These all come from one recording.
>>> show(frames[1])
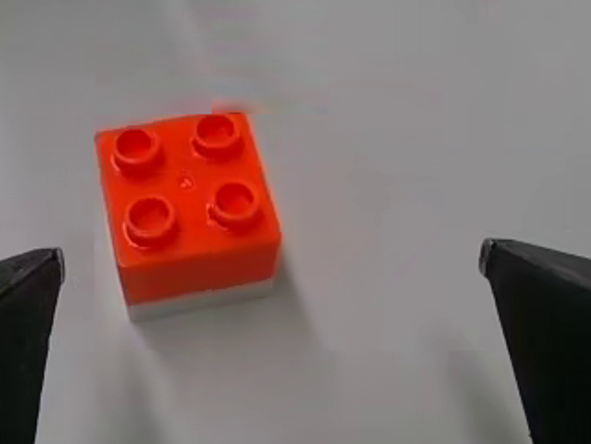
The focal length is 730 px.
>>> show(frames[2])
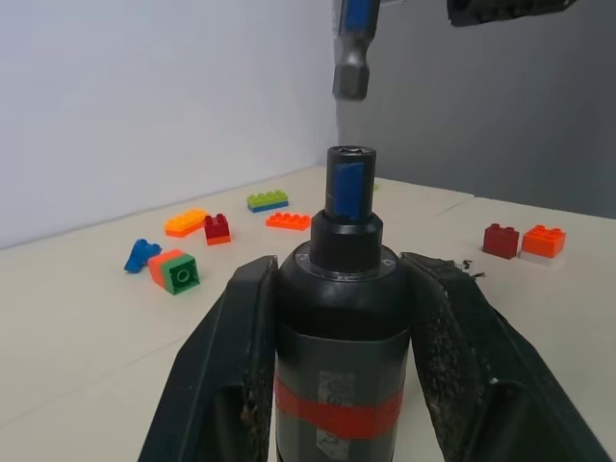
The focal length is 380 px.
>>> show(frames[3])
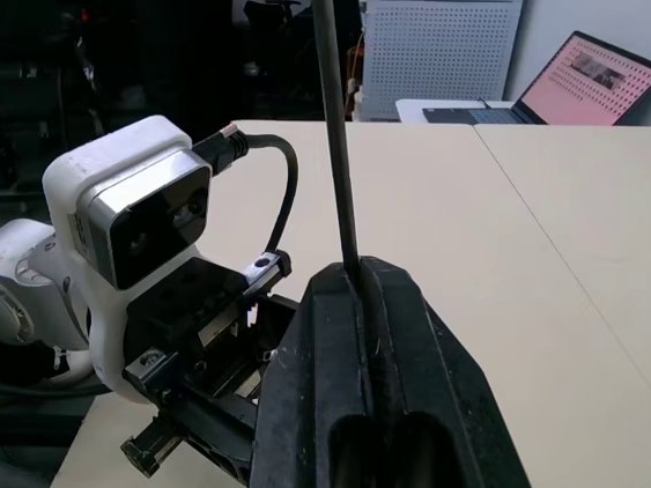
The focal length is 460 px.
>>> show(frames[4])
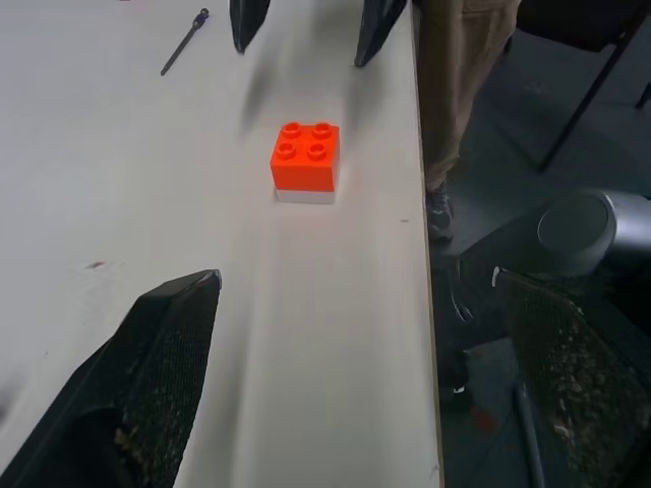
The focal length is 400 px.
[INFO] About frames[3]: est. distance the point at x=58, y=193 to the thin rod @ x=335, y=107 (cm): 9
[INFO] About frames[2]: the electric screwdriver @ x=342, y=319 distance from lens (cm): 8
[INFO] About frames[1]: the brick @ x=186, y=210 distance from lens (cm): 13
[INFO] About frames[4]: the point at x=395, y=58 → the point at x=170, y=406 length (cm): 29
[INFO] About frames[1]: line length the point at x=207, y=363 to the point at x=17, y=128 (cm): 8
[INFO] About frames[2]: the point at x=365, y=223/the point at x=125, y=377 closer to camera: point at x=365, y=223
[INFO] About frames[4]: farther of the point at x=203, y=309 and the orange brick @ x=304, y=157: orange brick @ x=304, y=157
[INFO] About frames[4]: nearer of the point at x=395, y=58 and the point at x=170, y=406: point at x=170, y=406
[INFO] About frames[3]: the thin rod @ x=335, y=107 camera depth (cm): 8
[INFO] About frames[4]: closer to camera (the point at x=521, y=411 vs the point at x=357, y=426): point at x=357, y=426
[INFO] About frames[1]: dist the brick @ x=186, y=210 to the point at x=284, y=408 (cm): 5
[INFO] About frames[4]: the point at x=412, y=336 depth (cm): 17
